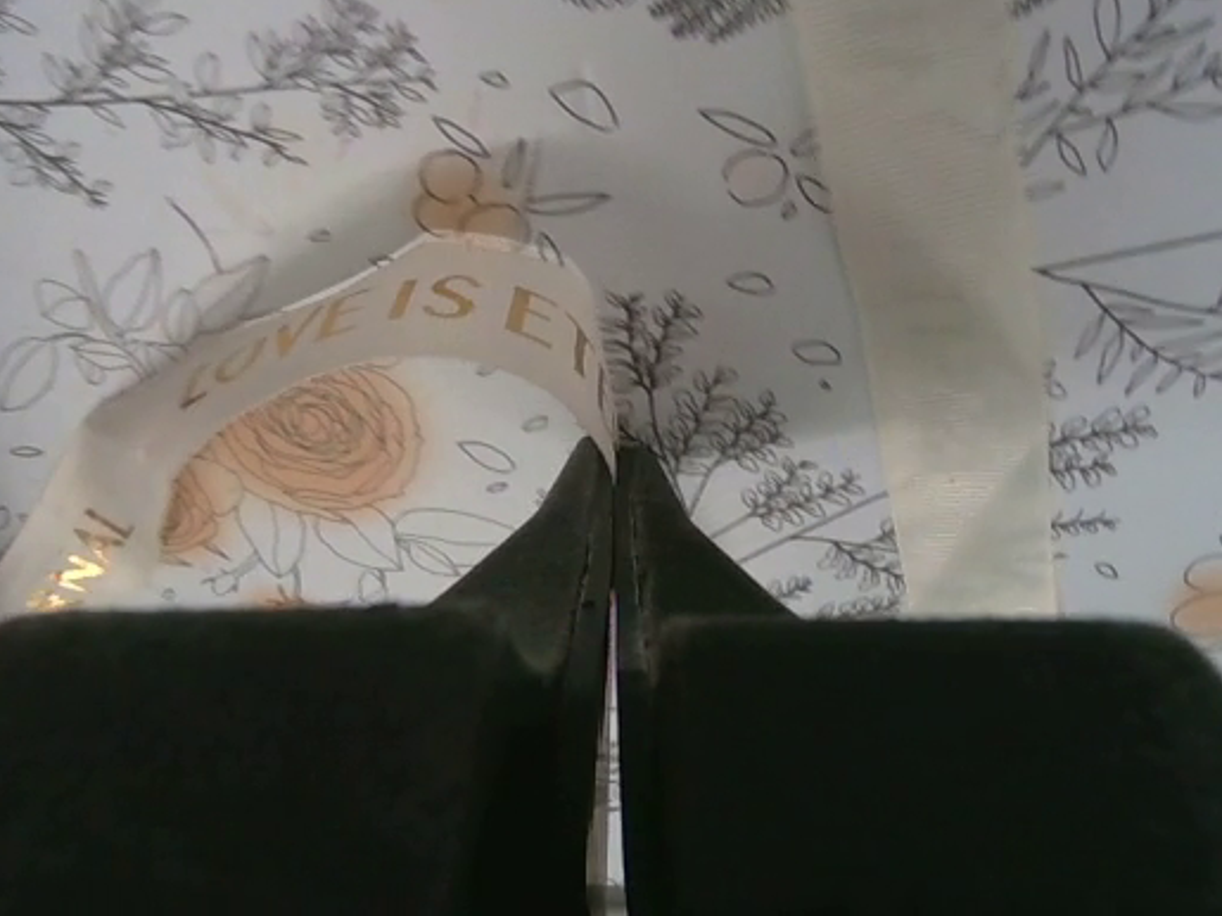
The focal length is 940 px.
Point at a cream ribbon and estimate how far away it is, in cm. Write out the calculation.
Pixel: (900, 13)
Edge pixels: (833, 205), (1020, 195)
Apparent span = √((1020 − 833)² + (205 − 195)²) = 187 px
True span ≈ 2.4 cm
Distance from the camera = focal length × true span ÷ apparent span = 940 × 2.4 ÷ 187 = 12.1 cm
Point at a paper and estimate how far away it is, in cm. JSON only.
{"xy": [209, 8], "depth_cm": 11.8}
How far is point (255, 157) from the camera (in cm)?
12.9
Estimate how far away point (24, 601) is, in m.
0.182
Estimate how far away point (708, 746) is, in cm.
3.2
